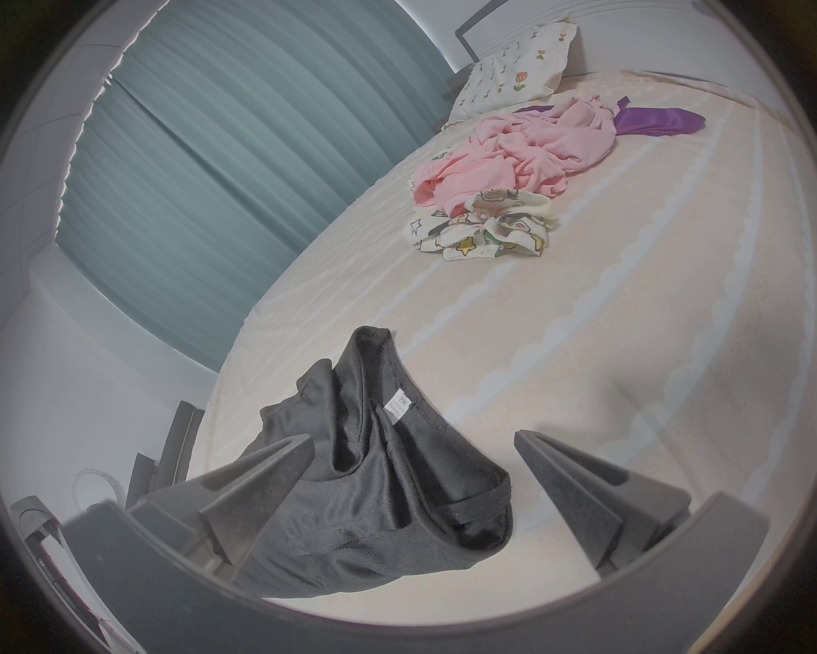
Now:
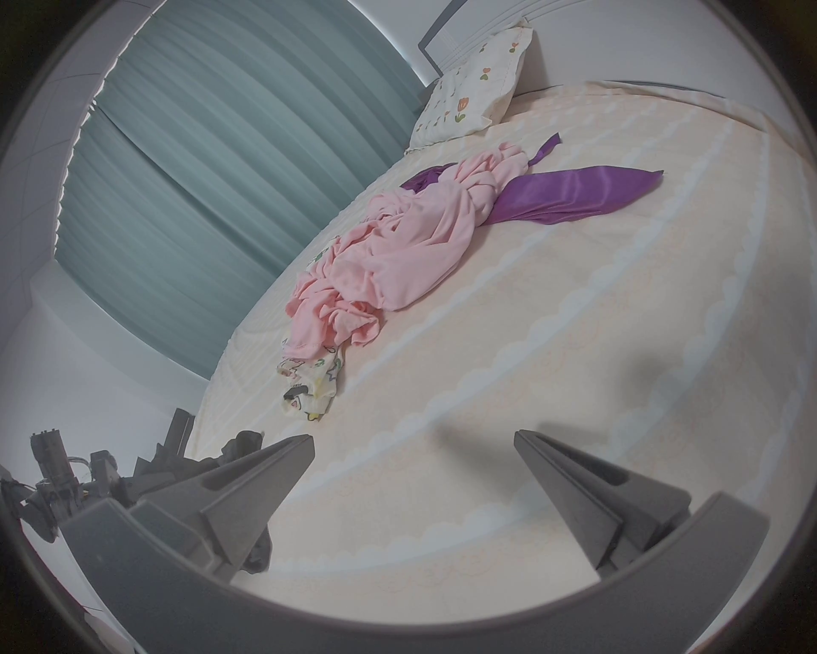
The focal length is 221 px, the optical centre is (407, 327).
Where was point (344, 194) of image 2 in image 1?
[371, 170]
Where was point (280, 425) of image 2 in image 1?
[441, 301]
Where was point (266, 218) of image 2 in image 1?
[290, 191]
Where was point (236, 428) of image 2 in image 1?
[304, 365]
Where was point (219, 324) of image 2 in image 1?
[231, 308]
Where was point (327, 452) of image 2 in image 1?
[588, 269]
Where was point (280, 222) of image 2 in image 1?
[305, 196]
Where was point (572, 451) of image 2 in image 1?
on the gripper
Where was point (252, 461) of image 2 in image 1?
on the gripper
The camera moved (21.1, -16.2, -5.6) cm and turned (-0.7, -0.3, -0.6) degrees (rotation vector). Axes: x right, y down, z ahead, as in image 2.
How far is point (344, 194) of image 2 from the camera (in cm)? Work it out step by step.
Same point in image 1: (371, 170)
Lens distortion: too large to triangulate
Depth by eye ≈ 128.2 cm
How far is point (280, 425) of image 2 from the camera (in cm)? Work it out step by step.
Same point in image 1: (441, 301)
Lens distortion: too large to triangulate
Depth by eye ≈ 26.6 cm
